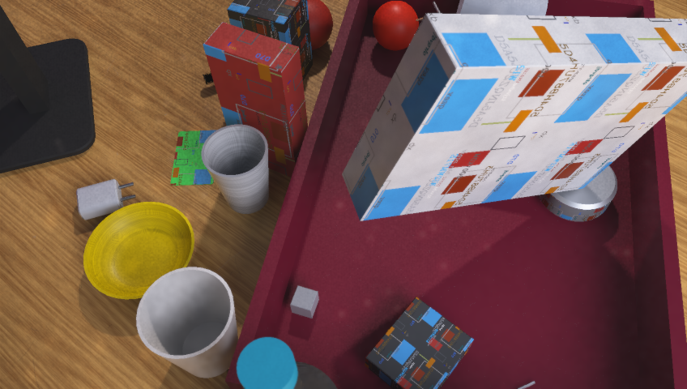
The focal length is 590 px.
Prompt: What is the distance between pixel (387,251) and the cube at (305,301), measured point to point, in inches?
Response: Straight line: 4.6 in.

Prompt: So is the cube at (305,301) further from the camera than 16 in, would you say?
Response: yes

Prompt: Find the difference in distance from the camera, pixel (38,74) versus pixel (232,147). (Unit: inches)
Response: It's 4.0 in farther away.

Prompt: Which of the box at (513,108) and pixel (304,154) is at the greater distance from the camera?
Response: Pixel (304,154) is the farther one.

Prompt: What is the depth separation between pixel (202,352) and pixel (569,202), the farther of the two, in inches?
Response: It's 6.0 in deeper.

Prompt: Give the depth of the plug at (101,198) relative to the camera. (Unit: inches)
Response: 27.4 in, roughly.

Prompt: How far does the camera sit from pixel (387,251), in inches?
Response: Roughly 26.5 in.

